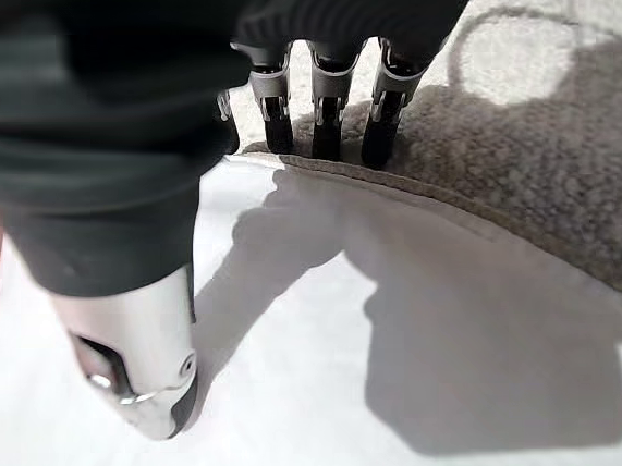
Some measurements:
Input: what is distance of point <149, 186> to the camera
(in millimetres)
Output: Around 65 mm.
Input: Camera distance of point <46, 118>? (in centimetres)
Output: I'd say 5.0 cm.
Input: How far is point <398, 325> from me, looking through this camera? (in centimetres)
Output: The depth is 12.8 cm.
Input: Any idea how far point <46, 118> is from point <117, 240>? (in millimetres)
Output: I'd say 29 mm.
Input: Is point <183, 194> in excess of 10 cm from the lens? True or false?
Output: False
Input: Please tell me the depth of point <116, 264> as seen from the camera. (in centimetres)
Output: It's 7.7 cm away.
